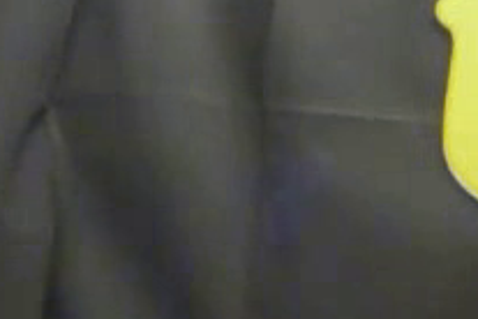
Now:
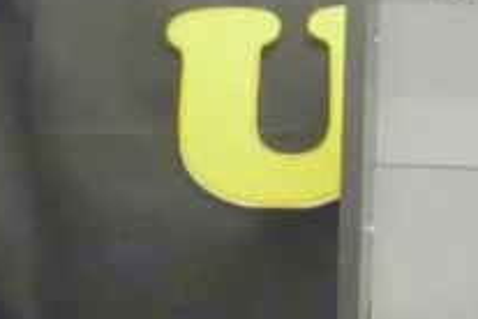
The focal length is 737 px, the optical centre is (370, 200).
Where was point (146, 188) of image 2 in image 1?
[398, 183]
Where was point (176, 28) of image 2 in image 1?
[447, 7]
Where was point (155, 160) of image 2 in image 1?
[413, 153]
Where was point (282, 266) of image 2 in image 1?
out of view
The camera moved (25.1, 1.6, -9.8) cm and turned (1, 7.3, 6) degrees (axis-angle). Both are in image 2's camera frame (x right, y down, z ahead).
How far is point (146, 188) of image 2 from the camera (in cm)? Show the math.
Match in image 1: (398, 183)
Lens distortion: too large to triangulate
Depth by eye ≈ 107.8 cm
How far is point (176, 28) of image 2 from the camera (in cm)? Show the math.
Match in image 1: (447, 7)
Lens distortion: too large to triangulate
Depth by eye ≈ 107.8 cm
